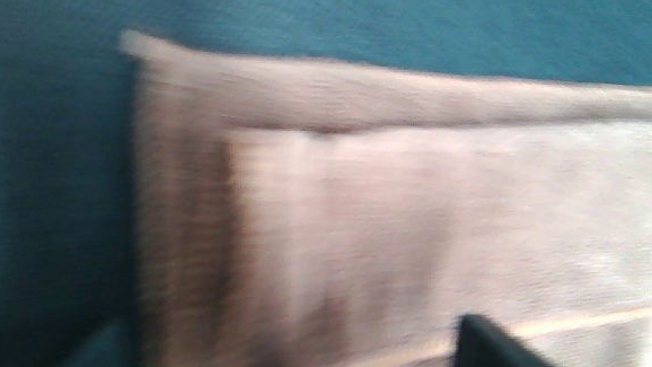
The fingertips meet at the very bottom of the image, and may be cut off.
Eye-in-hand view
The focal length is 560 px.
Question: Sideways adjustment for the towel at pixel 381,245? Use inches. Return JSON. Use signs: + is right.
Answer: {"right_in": 1.0}

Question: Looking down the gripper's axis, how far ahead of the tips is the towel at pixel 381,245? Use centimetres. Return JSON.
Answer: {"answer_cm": 3.1}

